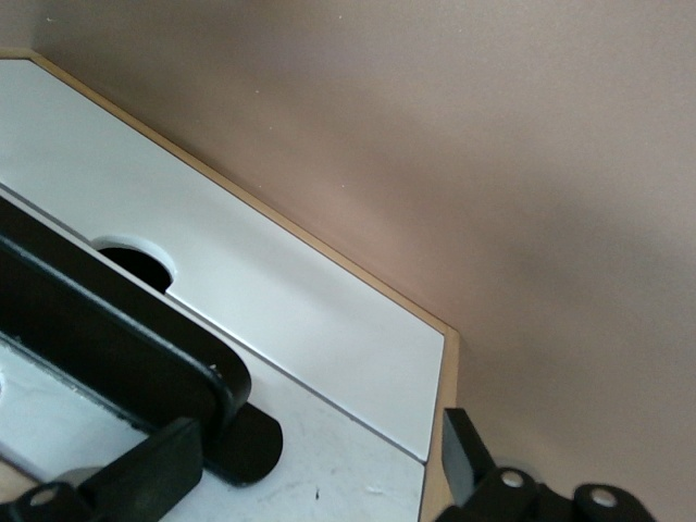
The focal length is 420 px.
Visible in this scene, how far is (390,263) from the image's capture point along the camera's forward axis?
0.279 metres

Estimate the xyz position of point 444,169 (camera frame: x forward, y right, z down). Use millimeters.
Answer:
(242, 54, -54)

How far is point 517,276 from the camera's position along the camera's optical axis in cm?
25.8

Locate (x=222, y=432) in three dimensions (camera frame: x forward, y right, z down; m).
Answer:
(0.147, -0.045, 0.060)

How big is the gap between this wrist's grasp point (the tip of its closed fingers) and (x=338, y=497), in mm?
33

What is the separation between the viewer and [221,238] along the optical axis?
24.2cm

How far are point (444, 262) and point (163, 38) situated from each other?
0.724 feet

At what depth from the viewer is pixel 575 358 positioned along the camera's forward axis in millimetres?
270

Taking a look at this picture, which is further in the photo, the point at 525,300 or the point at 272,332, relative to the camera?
the point at 525,300

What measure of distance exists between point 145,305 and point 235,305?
7.1cm

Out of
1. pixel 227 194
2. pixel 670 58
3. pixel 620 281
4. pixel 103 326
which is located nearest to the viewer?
pixel 103 326

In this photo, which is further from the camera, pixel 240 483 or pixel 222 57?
pixel 222 57

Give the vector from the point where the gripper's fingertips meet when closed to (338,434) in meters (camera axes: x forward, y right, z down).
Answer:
(0.021, 0.006, 0.016)

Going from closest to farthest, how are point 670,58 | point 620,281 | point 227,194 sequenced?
1. point 670,58
2. point 620,281
3. point 227,194

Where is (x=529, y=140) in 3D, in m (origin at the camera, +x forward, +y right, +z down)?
(0.223, 0.095, -0.065)

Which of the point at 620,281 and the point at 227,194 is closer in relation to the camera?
the point at 620,281

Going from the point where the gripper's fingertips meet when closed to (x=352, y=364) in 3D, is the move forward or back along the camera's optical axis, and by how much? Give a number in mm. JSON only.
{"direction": "forward", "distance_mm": 55}

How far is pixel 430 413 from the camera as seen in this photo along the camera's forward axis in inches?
8.59

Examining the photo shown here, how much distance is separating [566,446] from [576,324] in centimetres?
10.6

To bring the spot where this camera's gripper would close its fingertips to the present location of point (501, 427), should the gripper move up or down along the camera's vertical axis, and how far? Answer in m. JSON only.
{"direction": "down", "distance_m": 0.063}

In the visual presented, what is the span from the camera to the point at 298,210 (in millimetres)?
281

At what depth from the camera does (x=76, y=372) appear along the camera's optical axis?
5.73 inches

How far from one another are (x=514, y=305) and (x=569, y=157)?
0.095m

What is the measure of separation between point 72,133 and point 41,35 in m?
0.088

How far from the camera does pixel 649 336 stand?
0.251 metres

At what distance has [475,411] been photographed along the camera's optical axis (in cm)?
31.3

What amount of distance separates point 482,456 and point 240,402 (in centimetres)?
8.0
